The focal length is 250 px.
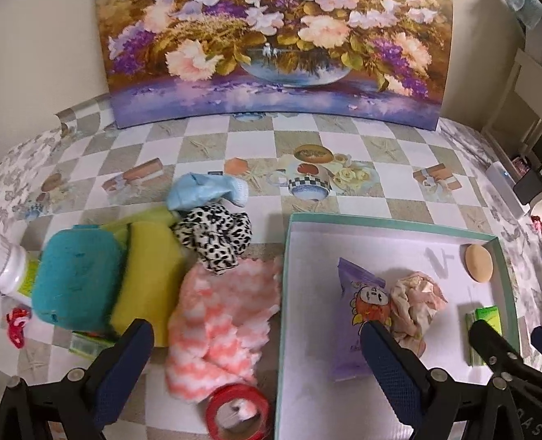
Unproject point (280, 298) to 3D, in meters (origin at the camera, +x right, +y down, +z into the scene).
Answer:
(0.008, 0.063, 0.196)

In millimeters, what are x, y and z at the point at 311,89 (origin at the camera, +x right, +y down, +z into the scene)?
(66, -208, 361)

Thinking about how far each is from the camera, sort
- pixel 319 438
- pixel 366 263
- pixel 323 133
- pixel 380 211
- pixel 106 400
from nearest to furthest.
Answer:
1. pixel 106 400
2. pixel 319 438
3. pixel 366 263
4. pixel 380 211
5. pixel 323 133

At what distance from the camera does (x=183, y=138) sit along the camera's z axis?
1.140 feet

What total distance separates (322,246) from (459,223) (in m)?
0.22

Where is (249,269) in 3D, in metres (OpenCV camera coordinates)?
(-0.020, 0.046, 0.231)

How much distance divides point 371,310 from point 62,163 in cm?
51.5

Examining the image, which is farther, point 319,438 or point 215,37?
point 215,37

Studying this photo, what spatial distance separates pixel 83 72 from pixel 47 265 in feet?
1.52

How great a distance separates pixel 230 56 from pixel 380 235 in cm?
32.2

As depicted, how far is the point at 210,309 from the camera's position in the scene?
0.607 ft

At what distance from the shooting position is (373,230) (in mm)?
250

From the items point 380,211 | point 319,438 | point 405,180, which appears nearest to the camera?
point 319,438

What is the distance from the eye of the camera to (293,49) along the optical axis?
31.8cm

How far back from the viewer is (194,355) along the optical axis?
14.7 cm

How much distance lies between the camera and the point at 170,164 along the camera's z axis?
0.32 m

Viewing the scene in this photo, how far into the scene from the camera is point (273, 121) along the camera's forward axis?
37.0 centimetres

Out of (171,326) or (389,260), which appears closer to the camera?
(171,326)

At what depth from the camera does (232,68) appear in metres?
0.33

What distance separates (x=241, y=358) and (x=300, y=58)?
0.39 meters

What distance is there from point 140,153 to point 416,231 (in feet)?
1.25

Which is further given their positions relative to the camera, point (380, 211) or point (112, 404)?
point (380, 211)

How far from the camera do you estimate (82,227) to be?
16.7cm
